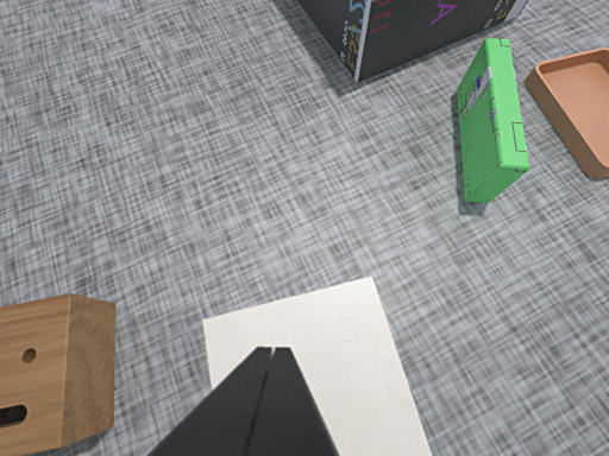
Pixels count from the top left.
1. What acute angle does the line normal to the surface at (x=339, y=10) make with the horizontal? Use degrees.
~0 degrees
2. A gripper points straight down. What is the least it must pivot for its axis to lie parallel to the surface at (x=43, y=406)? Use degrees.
~90 degrees
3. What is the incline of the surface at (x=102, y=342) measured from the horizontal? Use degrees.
~90 degrees
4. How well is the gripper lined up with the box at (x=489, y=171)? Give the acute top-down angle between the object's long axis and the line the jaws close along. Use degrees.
~85 degrees
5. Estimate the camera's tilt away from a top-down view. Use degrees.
~21 degrees
